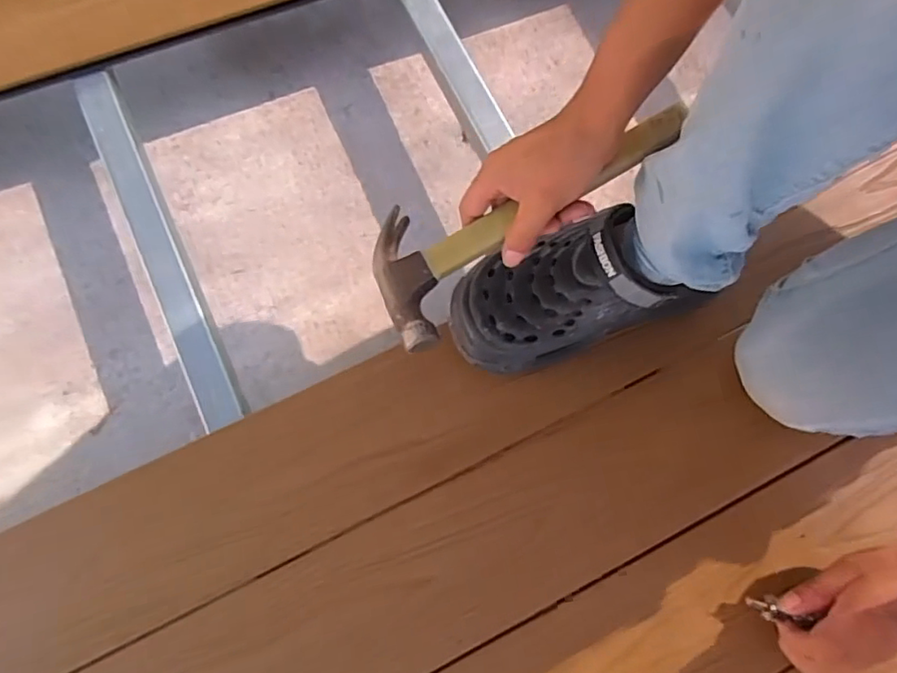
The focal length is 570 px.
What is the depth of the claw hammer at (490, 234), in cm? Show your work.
Edge pixels: (399, 337), (681, 103)
Physical size across the view ≈ 30.6 cm
Apparent size = √((681 - 399)² + (337 - 103)²) = 366 px
Distance = focal length · physical size / apparent size = 570 · 30.6 / 366 = 47.7 cm
